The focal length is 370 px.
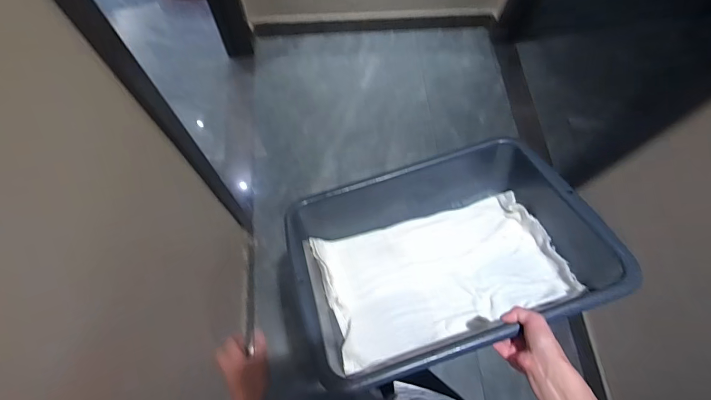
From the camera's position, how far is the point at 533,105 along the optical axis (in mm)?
1758

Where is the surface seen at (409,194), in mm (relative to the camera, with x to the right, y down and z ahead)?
(119, -13, 814)

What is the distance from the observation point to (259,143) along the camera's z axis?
63.08 inches

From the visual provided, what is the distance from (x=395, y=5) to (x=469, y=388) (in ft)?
5.451

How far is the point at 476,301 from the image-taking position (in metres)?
0.706

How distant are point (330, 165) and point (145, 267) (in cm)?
99.2

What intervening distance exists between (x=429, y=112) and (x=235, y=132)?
86.8cm

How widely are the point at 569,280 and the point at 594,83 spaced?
1.318 m

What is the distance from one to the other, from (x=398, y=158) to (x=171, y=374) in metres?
1.219

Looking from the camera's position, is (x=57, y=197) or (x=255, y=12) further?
(x=255, y=12)

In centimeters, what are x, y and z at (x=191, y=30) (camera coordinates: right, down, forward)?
(-83.3, -86.2, 189.1)

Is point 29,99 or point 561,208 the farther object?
point 561,208

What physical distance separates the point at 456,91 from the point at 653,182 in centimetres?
105.9

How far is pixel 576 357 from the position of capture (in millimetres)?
1371

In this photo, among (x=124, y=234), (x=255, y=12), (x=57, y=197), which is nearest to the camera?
(x=57, y=197)

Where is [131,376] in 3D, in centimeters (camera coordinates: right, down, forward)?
(-37.4, 29.4, 62.3)

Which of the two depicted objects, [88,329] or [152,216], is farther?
[152,216]

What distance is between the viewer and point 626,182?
93.7 centimetres

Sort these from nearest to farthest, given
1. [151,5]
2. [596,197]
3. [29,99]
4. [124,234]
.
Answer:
[29,99]
[124,234]
[596,197]
[151,5]

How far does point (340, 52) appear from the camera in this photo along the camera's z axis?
1807mm

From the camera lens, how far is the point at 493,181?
83.9 centimetres

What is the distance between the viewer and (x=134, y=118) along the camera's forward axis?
646mm

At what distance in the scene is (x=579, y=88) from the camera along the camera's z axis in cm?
164.6
